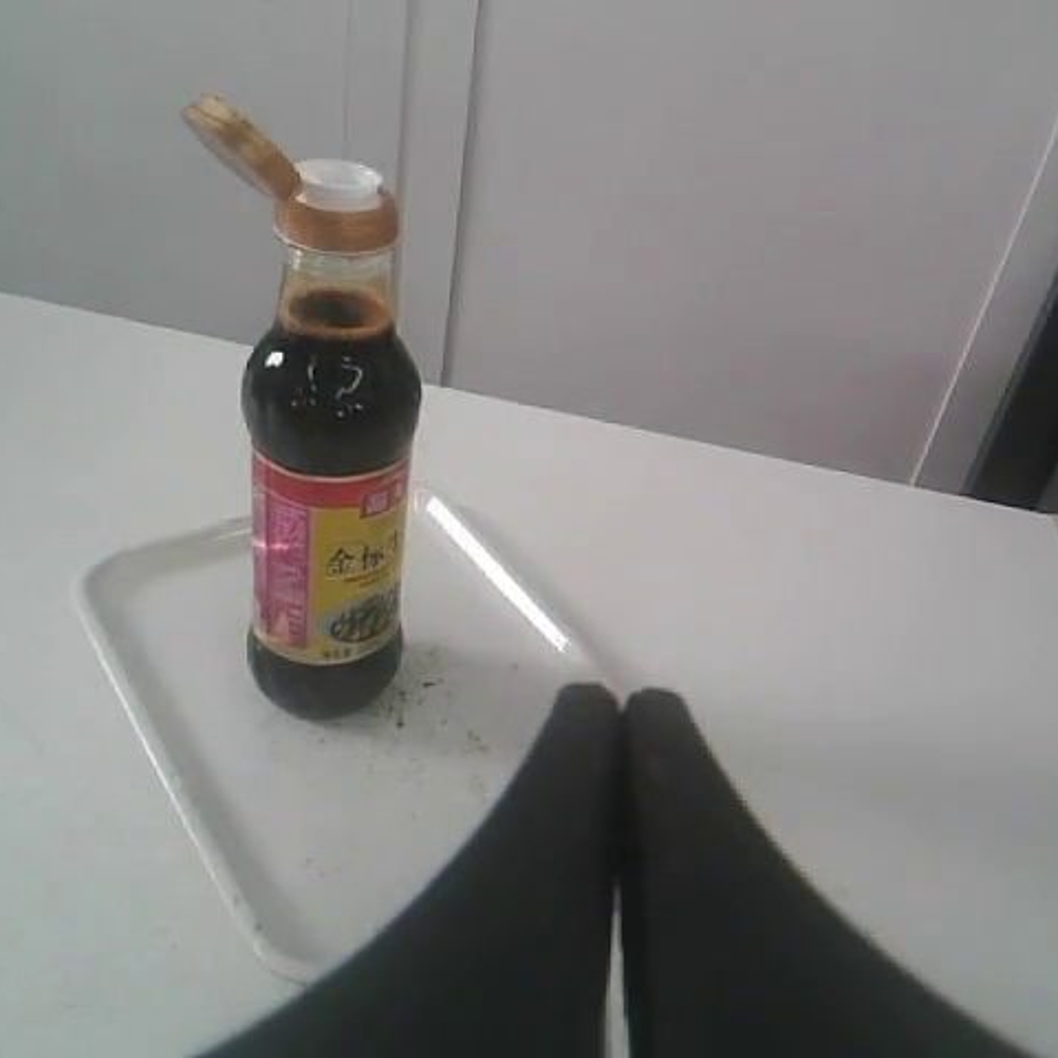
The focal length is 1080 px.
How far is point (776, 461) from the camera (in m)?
0.729
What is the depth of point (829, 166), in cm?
100.6
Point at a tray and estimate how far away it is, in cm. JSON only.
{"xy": [322, 825], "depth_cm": 43.3}
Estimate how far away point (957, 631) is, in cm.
61.0
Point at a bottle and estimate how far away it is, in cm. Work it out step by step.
Position in the image: (331, 386)
Endpoints: (243, 410), (419, 390)
Size in the image = √((419 − 243)² + (410 − 390)²) = 177 px
True size ≈ 6.3 cm
Depth = focal length × true size / size in the image = 1080 × 6.3 / 177 = 38.4 cm
